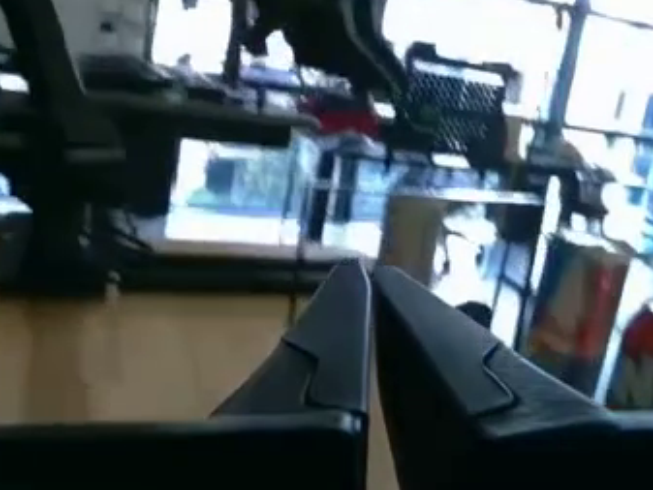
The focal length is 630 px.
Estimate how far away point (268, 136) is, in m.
1.117
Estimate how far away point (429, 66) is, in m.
2.432
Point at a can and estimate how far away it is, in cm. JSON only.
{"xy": [586, 268], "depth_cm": 37.1}
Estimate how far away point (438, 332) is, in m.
0.076
